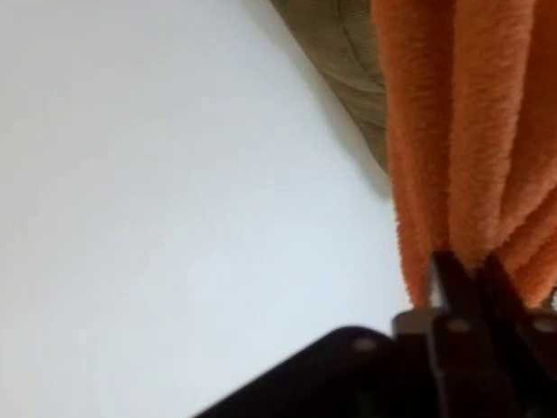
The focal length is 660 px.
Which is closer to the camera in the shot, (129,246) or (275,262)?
(129,246)

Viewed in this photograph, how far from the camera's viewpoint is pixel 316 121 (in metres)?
0.89

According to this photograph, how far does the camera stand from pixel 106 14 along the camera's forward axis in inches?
26.60

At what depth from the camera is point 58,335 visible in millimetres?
726

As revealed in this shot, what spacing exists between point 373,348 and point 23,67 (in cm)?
59.9

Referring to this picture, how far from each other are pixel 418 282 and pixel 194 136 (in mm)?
615

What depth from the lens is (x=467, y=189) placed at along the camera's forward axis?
0.526ft

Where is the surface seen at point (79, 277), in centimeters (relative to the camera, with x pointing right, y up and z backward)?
(-21.0, -7.4, -72.6)

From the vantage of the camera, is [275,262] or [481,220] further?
[275,262]

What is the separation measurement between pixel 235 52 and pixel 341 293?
0.41m

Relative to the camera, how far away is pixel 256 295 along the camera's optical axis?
88.8 cm

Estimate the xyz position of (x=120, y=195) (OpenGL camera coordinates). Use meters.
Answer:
(-0.168, 0.014, -0.733)

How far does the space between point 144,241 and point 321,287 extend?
0.30 m

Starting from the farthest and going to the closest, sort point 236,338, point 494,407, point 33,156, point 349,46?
1. point 236,338
2. point 349,46
3. point 33,156
4. point 494,407

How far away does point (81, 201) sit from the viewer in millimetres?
705

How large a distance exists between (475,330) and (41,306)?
2.136 feet

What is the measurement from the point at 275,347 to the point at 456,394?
0.86 meters

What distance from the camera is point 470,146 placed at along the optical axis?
0.516 feet

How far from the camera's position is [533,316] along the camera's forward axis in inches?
5.03

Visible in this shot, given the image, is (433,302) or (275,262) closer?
(433,302)

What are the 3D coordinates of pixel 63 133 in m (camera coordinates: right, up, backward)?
(-0.210, 0.074, -0.678)

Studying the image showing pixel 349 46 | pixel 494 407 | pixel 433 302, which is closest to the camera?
pixel 494 407

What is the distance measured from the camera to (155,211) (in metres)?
0.76
